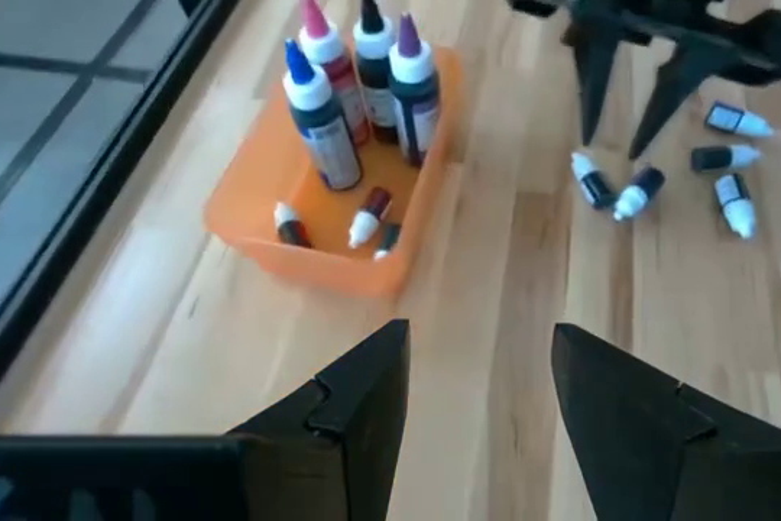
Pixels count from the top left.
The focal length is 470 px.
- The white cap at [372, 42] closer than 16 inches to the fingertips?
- Yes
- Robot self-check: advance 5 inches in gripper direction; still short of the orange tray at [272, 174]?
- Yes
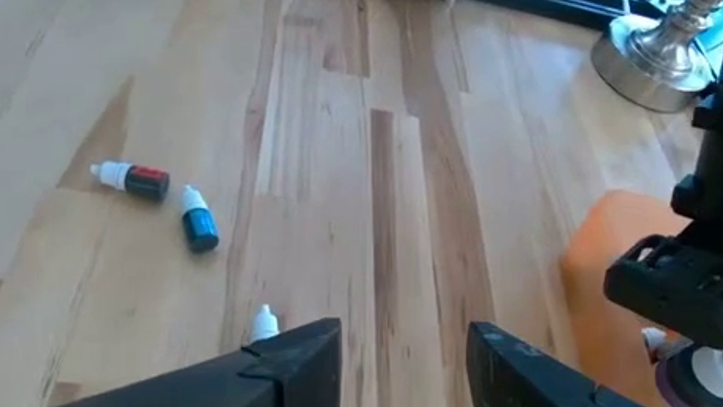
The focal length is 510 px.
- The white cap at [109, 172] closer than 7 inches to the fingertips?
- No
